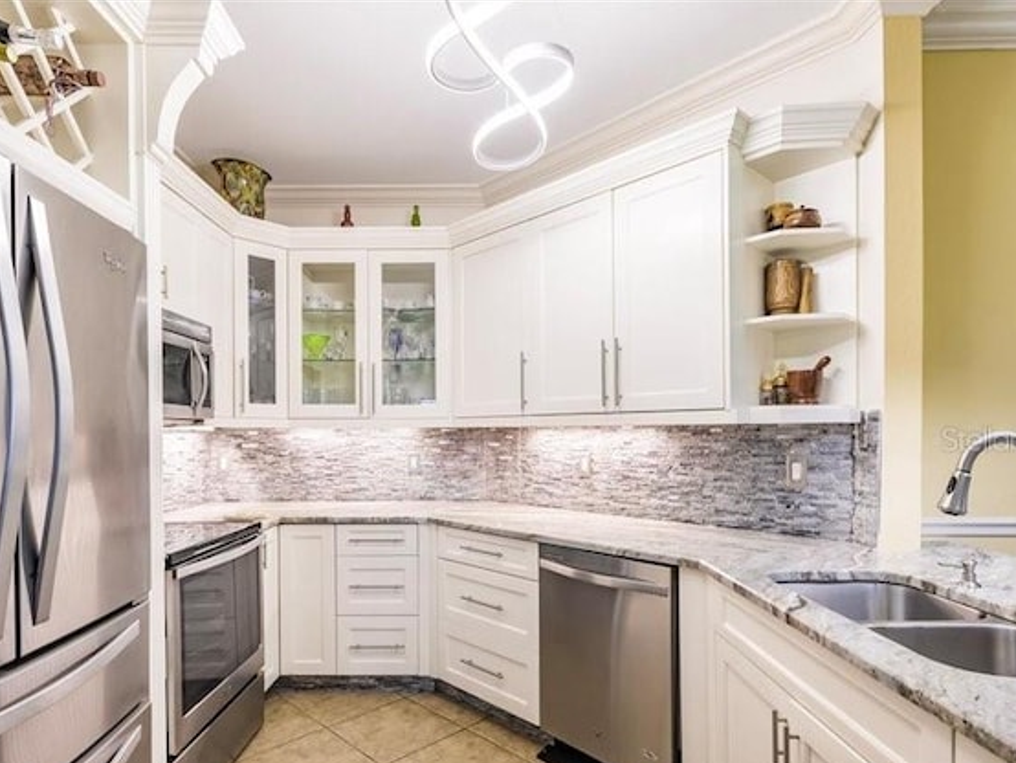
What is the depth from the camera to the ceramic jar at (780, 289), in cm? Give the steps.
Opposite edges: (783, 257), (783, 314)
Real span across the line of sight ~ 21.4 cm
Span in the image = 314 - 257 = 57 px
Focal length ~ 570 px
Distance = focal length * real span / span in the image = 570 * 21.4 / 57 = 214.0 cm
